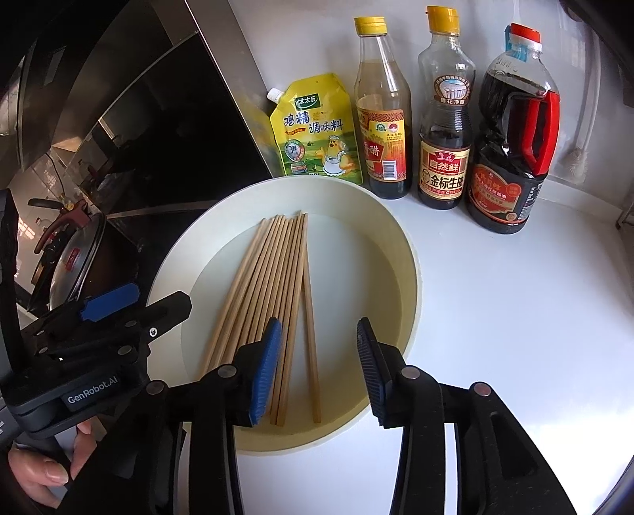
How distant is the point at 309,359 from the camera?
21.8 centimetres

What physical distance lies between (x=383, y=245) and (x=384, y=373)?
18.8 centimetres

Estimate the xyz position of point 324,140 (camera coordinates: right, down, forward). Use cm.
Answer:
(0.9, -18.7, 31.8)

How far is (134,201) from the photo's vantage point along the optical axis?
546mm

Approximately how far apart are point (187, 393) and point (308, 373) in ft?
0.513

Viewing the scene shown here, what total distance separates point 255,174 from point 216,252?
13.2 centimetres

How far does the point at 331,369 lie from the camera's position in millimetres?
208

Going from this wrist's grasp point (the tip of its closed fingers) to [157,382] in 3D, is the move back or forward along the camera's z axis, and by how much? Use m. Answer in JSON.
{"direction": "back", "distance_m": 0.063}

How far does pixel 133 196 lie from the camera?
533 mm

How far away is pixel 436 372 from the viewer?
20.1cm

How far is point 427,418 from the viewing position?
0.179 feet

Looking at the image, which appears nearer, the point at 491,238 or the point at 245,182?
the point at 491,238

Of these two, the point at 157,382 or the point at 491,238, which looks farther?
the point at 491,238

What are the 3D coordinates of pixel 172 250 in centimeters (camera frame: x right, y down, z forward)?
(-18.5, -2.5, 27.0)

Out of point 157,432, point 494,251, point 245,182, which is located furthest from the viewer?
point 245,182

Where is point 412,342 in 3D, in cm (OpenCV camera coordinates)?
(6.2, 4.8, 14.8)

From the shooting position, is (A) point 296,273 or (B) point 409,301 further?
(A) point 296,273

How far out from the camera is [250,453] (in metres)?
0.130

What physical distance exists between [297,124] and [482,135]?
250 mm

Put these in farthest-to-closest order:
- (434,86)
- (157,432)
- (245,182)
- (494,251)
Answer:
1. (245,182)
2. (494,251)
3. (434,86)
4. (157,432)

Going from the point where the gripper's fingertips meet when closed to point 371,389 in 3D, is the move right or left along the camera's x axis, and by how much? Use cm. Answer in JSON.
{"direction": "right", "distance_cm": 1.9}

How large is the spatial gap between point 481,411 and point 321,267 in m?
0.223

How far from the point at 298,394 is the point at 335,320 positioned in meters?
0.080

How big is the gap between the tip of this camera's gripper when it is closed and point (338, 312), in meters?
0.108

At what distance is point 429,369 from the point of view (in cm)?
20.4

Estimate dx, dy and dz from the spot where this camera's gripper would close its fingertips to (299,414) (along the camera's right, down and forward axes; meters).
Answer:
(-0.018, 0.093, 0.062)

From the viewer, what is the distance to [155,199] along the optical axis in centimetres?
48.3
